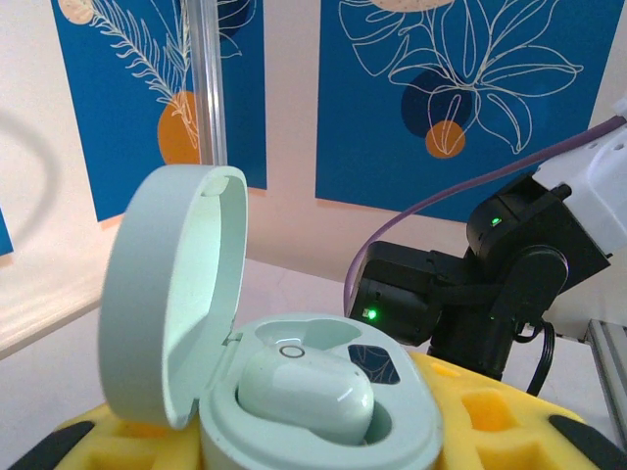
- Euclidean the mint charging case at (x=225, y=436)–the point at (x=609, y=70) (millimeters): 648
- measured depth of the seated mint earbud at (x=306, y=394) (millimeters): 61
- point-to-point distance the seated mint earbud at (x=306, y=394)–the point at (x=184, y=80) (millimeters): 776
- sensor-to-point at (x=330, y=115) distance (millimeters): 689
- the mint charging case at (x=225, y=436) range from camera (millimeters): 56
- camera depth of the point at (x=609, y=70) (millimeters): 502
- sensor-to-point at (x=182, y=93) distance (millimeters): 730
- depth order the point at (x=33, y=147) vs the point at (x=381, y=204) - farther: point at (x=381, y=204)
